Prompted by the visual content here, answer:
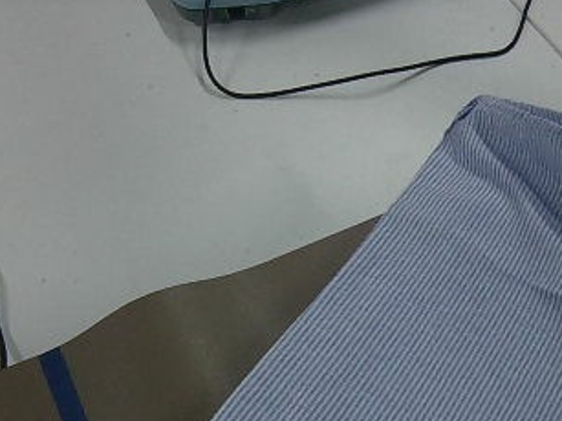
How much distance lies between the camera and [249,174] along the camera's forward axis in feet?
1.939

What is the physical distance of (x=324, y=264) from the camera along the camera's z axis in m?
0.411

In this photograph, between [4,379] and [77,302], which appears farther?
[77,302]

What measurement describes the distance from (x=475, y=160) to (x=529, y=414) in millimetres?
133

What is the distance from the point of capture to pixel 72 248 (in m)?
0.563

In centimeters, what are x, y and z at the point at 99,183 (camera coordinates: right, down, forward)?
(-12.0, -1.7, 59.5)

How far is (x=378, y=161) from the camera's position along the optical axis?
592mm

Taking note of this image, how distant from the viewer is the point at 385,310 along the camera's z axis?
386mm

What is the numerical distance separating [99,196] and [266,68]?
0.160 metres

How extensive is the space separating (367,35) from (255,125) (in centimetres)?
12.3

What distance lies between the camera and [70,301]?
537mm

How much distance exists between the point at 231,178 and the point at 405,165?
0.119 metres

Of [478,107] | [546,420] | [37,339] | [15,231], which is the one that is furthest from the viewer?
[15,231]

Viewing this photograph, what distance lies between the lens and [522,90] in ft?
2.050

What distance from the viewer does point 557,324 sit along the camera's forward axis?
0.379m

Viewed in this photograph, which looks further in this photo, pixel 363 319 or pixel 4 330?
pixel 4 330

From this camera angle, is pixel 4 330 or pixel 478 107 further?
pixel 4 330

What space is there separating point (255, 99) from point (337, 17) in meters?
0.107

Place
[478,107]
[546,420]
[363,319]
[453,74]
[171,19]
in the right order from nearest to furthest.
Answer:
[546,420]
[363,319]
[478,107]
[453,74]
[171,19]

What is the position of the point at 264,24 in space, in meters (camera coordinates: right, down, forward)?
(-0.011, -0.142, 0.684)

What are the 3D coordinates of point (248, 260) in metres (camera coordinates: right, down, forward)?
(-0.021, 0.032, 0.547)

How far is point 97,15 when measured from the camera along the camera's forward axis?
703 millimetres

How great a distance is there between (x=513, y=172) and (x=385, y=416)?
14.0 centimetres
